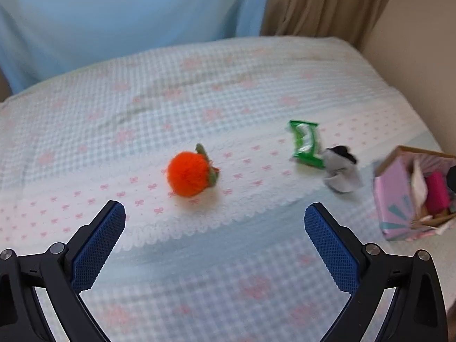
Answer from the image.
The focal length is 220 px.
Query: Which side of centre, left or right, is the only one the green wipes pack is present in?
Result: right
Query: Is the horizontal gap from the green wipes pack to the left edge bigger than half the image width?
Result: yes
